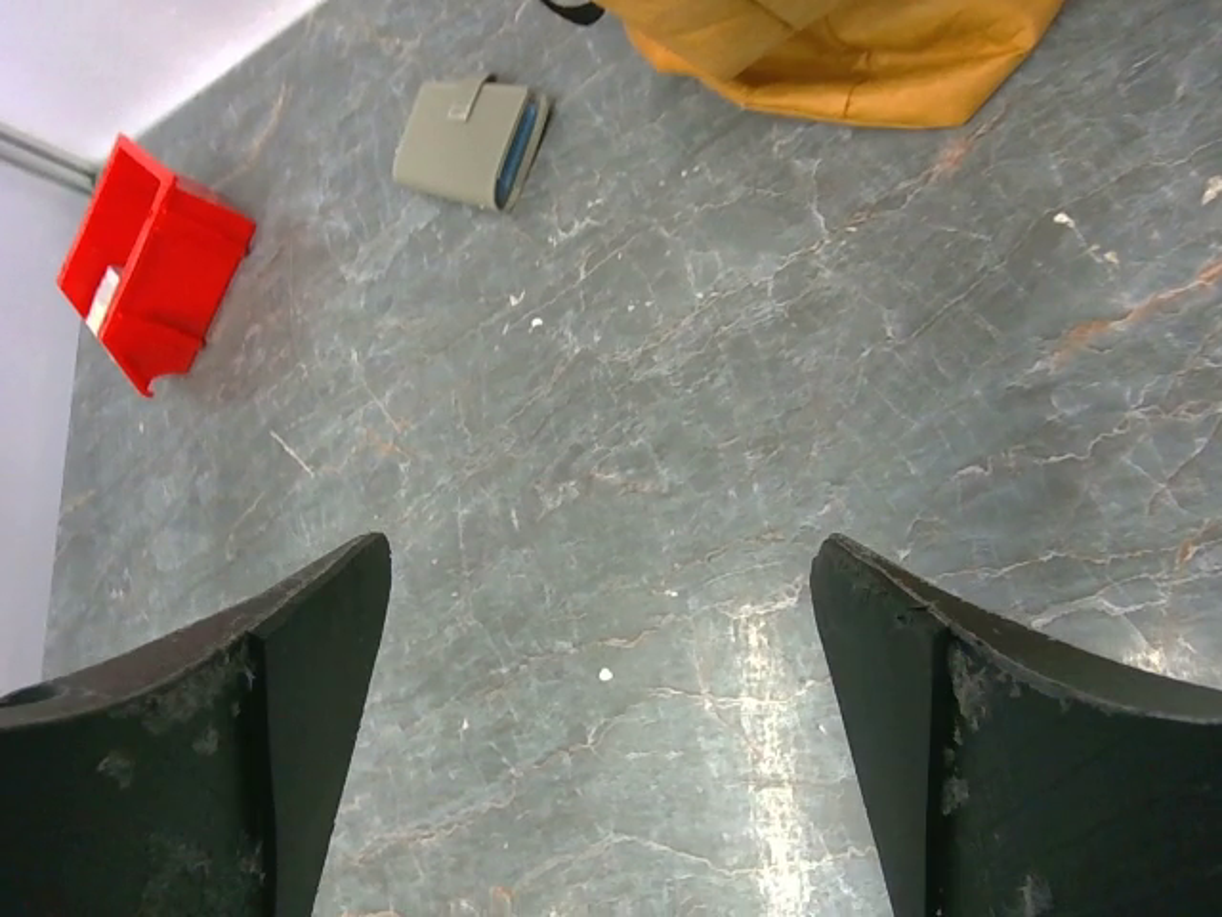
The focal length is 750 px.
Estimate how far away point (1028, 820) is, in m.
0.075
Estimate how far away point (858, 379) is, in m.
0.335
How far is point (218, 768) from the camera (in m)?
0.085
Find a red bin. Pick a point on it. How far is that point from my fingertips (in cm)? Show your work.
Where the fingertips would meet: pixel (597, 549), depth ≈ 14.9 cm
Red bin: pixel (159, 249), depth ≈ 57.5 cm
Forward = object depth − fingertip depth = 57.5 − 14.9 = 42.6 cm
Right of the fingertips ≈ -34.6 cm
Down from the fingertips ≈ -18.2 cm
Distance = √(forward² + right² + down²) = √(42.6² + (-34.6)² + (-18.2)²) = 57.8 cm
